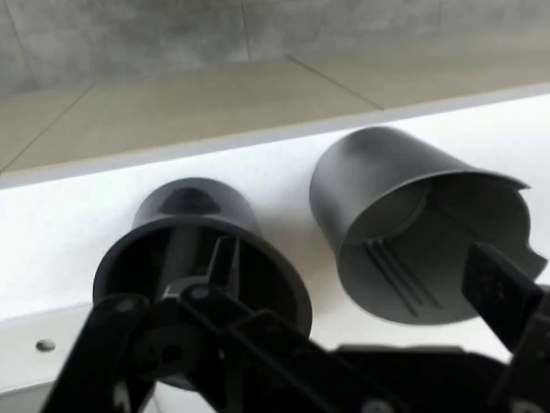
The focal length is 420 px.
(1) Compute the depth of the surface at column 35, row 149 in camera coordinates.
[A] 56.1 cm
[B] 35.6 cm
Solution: A
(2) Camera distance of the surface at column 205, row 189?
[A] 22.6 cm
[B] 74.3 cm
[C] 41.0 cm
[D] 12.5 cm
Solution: C
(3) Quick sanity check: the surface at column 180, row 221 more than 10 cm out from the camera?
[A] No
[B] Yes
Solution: B
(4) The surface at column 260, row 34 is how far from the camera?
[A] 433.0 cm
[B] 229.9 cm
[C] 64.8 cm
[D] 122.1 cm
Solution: D
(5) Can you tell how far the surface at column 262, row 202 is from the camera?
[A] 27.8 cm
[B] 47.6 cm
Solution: B
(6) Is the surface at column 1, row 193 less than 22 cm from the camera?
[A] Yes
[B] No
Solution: B
